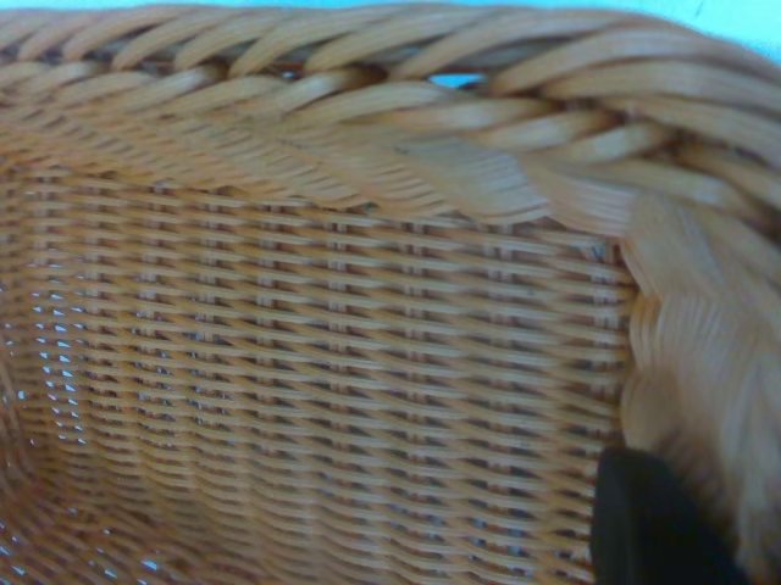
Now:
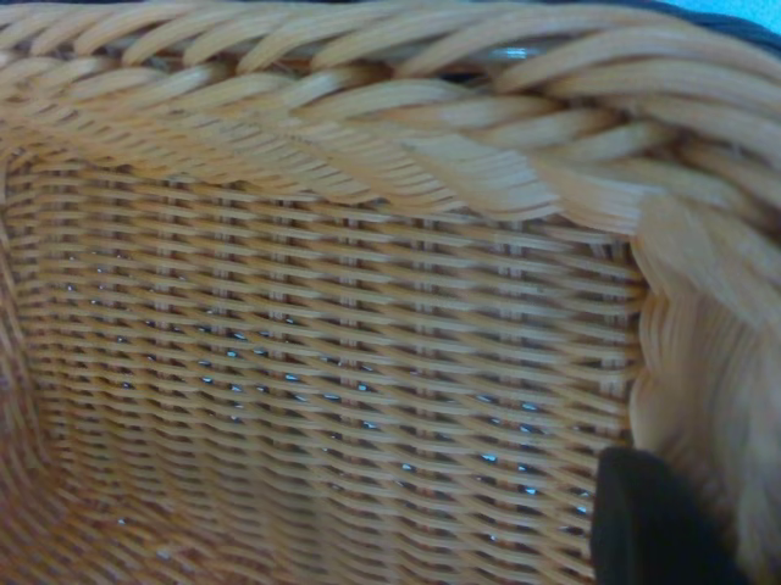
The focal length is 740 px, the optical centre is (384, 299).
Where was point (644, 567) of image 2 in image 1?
on the gripper
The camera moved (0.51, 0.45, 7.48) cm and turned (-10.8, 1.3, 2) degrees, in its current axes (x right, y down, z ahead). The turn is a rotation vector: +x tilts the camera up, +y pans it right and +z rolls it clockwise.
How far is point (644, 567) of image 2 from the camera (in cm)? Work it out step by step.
Match in image 1: it moves with the camera, so can't triangulate
Depth by eye ≈ 8.8 cm
